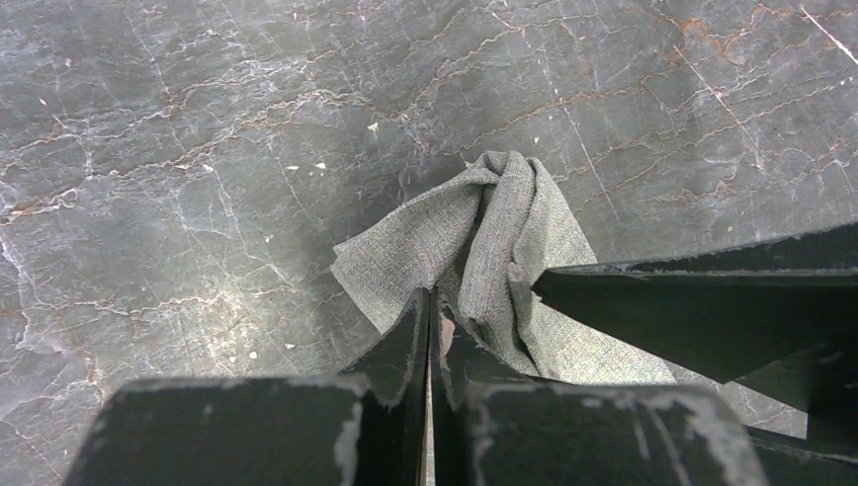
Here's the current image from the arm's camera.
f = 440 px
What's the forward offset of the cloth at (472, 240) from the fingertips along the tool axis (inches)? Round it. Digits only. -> 1
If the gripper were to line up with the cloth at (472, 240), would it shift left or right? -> right
